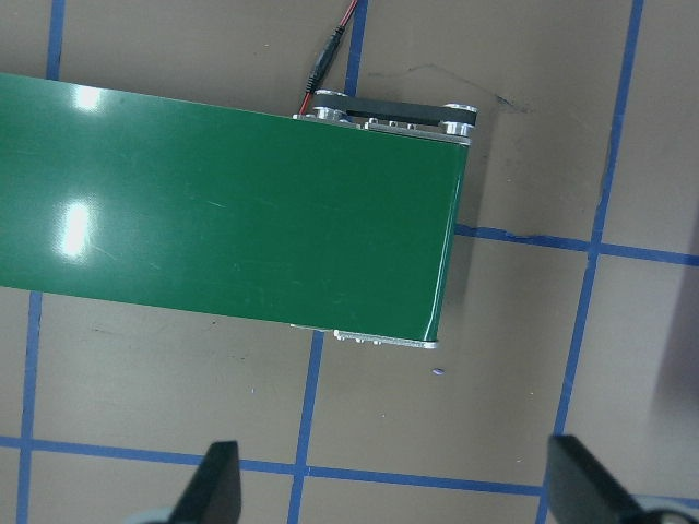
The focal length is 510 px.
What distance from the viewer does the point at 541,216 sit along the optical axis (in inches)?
17.83

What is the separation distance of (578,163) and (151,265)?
368 millimetres

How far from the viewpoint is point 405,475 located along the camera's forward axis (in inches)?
18.75

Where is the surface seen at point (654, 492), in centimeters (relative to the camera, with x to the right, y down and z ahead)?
(29.8, 23.0, 49.7)

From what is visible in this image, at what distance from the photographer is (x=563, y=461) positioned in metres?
0.13

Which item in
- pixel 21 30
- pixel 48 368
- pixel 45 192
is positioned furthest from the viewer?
pixel 48 368

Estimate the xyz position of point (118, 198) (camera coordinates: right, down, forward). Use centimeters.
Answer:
(-16.9, -4.5, 36.3)

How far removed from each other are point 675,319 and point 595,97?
22.1 centimetres

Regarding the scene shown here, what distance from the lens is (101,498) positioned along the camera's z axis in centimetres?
45.9

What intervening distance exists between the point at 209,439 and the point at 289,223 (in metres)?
0.23

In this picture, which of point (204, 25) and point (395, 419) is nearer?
point (204, 25)

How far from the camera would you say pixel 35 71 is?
1.340ft

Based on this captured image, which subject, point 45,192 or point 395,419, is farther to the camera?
point 395,419

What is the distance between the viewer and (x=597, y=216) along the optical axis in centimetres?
45.7

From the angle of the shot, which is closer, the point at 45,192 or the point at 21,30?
the point at 45,192

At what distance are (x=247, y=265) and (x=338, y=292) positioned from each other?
7.0cm

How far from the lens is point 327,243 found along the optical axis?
37.5 cm

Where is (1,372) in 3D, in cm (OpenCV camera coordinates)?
(-30.7, 9.7, 43.8)

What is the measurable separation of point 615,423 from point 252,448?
1.132 ft

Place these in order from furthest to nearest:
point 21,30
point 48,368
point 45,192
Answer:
1. point 48,368
2. point 21,30
3. point 45,192

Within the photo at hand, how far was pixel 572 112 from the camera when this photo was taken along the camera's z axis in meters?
0.44

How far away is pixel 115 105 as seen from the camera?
0.35 meters

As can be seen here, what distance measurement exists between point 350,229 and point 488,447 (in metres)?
0.26
